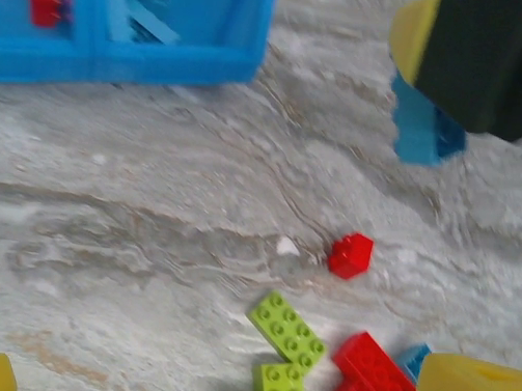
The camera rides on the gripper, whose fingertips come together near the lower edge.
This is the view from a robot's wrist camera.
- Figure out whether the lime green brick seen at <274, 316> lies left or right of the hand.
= right
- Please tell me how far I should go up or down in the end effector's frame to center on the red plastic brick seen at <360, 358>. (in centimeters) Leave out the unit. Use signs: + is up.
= -16.2
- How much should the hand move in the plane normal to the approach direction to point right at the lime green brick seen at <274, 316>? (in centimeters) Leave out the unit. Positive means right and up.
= 4.8, -13.5
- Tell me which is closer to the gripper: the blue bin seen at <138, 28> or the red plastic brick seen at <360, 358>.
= red plastic brick
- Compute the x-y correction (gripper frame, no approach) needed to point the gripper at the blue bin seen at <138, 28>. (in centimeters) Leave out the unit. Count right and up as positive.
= -7.1, 7.3
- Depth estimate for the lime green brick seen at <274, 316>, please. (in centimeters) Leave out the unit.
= 32.3
